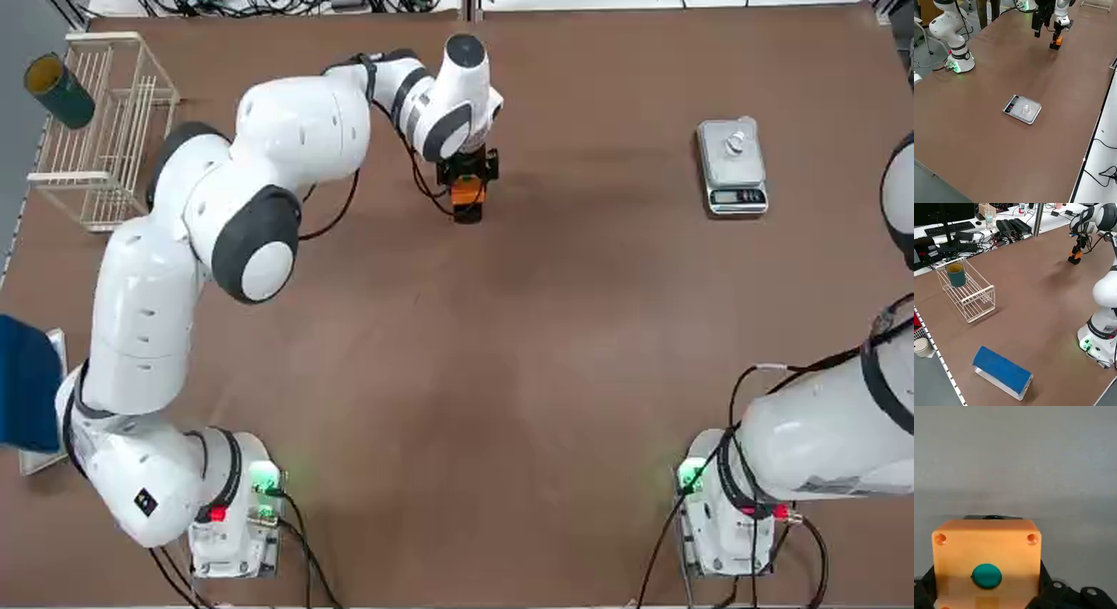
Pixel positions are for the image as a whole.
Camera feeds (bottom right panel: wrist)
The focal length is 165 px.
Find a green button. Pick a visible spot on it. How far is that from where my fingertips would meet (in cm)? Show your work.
Where the fingertips would meet: at (991, 563), depth: about 15.6 cm
Green button: at (987, 576), depth: about 11.8 cm
Ahead = object depth - fingertip depth = 11.8 - 15.6 = -3.8 cm
Right of the fingertips: about -0.1 cm
Down from the fingertips: about -0.2 cm
Total distance = sqrt(ahead^2 + right^2 + down^2) = sqrt((-3.8)^2 + (-0.1)^2 + (-0.2)^2) = 3.8 cm
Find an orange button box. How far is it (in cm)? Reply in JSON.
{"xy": [987, 554], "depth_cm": 11.6}
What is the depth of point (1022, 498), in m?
0.190
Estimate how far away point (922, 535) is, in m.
0.197
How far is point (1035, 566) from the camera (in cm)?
11.8
